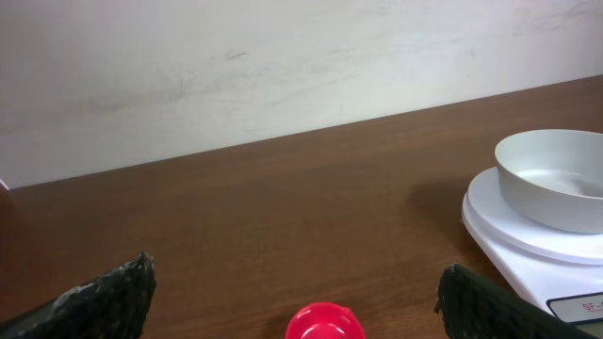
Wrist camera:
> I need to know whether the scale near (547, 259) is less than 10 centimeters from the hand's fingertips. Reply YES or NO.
NO.
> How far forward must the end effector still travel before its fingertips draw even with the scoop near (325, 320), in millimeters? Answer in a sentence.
In the gripper's forward direction, the gap from the tips to the scoop near (325, 320) measures 95 millimeters.
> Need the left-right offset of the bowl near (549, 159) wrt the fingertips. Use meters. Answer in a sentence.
I need to move sideways to line up with the bowl near (549, 159), and the move is 0.259 meters to the right.
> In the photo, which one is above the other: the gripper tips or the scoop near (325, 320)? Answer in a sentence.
In the photo, the gripper tips are above the scoop near (325, 320).
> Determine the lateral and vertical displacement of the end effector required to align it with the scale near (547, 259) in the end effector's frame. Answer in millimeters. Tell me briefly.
You'd move 207 millimeters to the right and 106 millimeters down.
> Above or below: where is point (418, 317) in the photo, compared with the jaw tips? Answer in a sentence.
Point (418, 317) appears below the jaw tips in the photo.
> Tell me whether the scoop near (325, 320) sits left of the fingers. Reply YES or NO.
NO.
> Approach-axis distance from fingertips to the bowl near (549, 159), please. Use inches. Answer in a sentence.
Looking down the gripper's axis, the fingertips are behind the bowl near (549, 159) by 8.6 inches.
